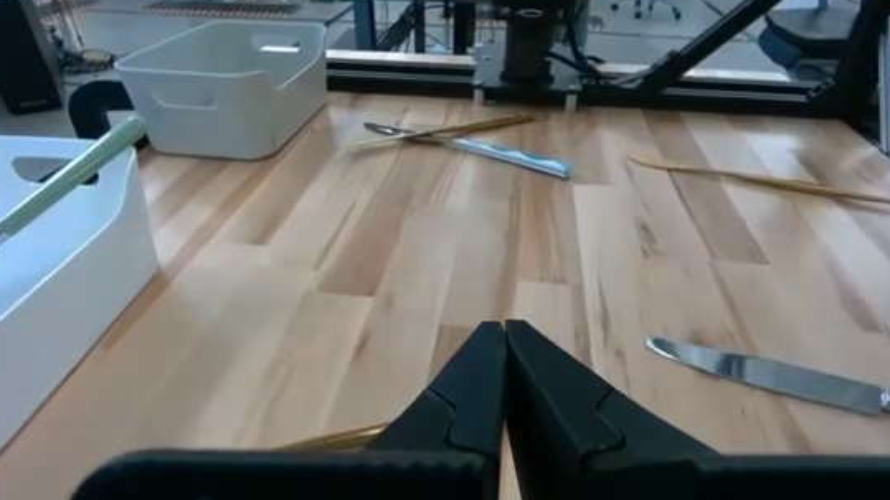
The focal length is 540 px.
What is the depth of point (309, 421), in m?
0.26
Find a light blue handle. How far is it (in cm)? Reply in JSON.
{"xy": [549, 165], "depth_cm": 48.0}
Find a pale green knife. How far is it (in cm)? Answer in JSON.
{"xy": [71, 175], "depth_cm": 30.8}
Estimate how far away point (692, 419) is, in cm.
26.3
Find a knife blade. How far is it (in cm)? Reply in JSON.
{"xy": [824, 388], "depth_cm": 27.9}
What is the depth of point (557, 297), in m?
0.34
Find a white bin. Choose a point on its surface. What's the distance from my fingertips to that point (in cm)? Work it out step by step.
Where the fingertips would meet: pixel (508, 347), depth ≈ 11.0 cm
White bin: pixel (227, 84), depth ≈ 45.6 cm
Forward = object depth − fingertip depth = 45.6 − 11.0 = 34.6 cm
Right of the fingertips ≈ -20.9 cm
Down from the fingertips ≈ -16.4 cm
Distance = √(forward² + right² + down²) = √(34.6² + (-20.9)² + (-16.4)²) = 43.6 cm
